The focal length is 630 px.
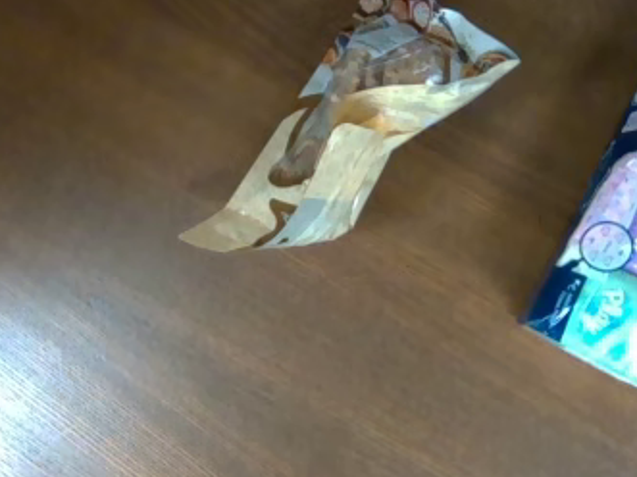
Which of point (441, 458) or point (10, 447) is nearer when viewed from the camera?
point (441, 458)

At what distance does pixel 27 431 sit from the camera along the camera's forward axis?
17.29 inches

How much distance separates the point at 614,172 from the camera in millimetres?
333

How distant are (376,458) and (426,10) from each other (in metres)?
0.281

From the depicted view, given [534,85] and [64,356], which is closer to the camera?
[534,85]

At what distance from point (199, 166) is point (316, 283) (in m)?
0.114

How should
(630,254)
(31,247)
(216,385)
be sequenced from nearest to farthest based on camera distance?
(630,254), (216,385), (31,247)

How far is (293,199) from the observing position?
0.365 m

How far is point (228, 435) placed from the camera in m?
0.414

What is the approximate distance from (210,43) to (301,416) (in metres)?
0.261

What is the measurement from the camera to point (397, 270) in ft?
1.323

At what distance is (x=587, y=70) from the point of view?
0.392 meters

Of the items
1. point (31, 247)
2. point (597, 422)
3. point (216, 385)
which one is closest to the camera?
point (597, 422)

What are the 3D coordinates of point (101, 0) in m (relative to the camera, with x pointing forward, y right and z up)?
(0.456, -0.154, 0.169)

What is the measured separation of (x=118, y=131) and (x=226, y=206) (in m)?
0.096

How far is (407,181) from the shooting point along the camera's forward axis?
406 millimetres

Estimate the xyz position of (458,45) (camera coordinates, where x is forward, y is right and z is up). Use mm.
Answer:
(358, 81, 111)

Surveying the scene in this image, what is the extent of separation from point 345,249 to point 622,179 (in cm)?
17.2

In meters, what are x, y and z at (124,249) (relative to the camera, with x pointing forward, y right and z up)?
(0.438, -0.133, -0.008)

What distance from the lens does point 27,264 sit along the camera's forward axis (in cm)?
44.9

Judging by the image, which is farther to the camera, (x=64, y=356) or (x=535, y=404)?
(x=64, y=356)

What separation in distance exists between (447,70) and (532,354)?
182 mm

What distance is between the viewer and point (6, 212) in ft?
1.494
